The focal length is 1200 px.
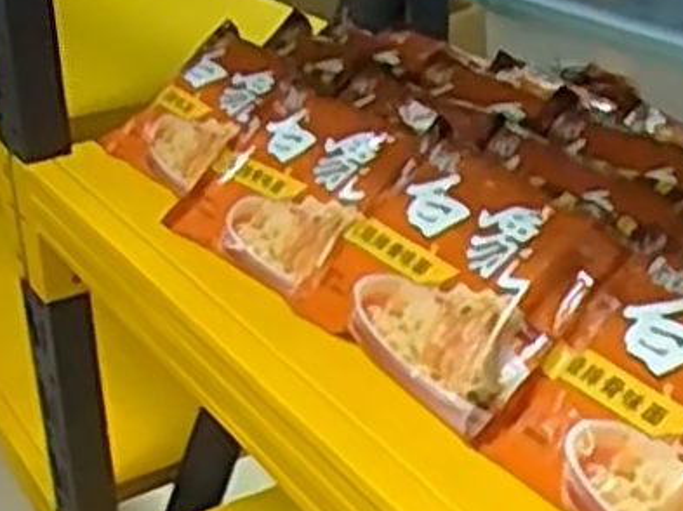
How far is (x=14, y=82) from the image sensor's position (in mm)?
1014

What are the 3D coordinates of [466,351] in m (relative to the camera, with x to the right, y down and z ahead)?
(0.061, 0.047, 0.592)

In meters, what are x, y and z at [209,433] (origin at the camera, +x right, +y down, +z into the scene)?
(-0.128, 0.172, 1.164)

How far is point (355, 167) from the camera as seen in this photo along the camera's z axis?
73.7 cm

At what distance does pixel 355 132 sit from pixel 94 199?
0.967 ft

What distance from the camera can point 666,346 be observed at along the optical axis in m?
0.53

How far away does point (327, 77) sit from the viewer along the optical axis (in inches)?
33.89

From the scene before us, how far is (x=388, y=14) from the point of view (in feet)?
3.65

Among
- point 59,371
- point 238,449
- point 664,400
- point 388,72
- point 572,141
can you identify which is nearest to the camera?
point 664,400

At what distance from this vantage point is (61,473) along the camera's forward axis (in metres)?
1.08

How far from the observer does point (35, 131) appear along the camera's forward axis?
1.08 meters

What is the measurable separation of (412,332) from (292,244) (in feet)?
0.44

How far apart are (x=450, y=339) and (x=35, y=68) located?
0.55 meters

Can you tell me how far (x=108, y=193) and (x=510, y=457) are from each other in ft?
1.67

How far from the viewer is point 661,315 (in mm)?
541

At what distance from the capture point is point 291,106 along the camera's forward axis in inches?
31.59

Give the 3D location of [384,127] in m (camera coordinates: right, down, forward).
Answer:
(0.027, -0.079, 0.746)

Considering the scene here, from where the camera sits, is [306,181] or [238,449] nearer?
[306,181]

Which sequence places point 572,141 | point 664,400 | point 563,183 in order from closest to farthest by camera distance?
point 664,400, point 563,183, point 572,141

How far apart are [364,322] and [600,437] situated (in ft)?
0.54

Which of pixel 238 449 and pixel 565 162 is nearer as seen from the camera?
pixel 565 162

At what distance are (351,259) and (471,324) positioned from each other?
10.5cm

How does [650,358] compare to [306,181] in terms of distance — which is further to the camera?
[306,181]
